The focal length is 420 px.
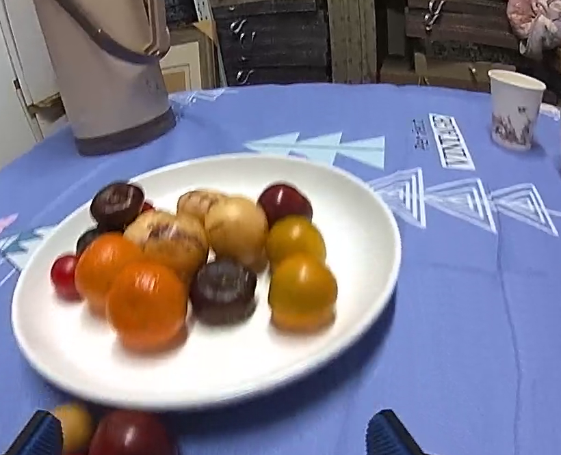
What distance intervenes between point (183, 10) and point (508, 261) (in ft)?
5.000

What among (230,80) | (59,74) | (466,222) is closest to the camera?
(466,222)

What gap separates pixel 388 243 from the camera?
251mm

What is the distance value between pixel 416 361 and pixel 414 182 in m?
0.214

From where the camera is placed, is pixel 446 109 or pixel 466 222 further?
pixel 446 109

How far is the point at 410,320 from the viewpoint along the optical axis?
9.45 inches

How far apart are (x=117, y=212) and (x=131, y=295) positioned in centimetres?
9.8

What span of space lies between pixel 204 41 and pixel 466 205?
129.5cm

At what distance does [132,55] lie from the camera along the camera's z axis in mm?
498

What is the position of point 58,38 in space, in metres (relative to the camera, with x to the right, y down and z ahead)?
(-0.284, -0.274, 0.476)

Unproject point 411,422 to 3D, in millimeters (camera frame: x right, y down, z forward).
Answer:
(67, 91, 182)

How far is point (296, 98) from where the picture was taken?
64.8 cm

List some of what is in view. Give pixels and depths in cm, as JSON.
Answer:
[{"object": "blue patterned tablecloth", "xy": [528, 333], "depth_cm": 22.0}, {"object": "small tan fruit", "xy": [73, 427], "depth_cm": 16.7}, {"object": "white plate", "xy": [220, 374], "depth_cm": 20.9}, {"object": "dark red plum-like fruit", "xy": [133, 447], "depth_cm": 14.6}]

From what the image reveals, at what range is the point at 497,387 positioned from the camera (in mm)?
192

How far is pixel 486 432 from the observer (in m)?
0.171

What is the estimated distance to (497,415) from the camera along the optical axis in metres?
0.178

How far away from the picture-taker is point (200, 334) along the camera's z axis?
0.774ft
